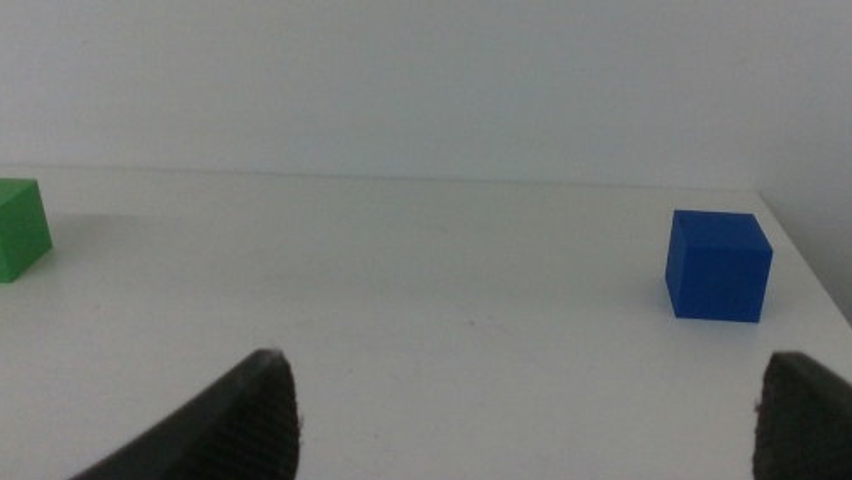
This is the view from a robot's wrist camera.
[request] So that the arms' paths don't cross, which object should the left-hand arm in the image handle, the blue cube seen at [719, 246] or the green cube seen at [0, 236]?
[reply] the green cube
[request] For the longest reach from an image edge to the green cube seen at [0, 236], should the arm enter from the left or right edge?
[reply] right
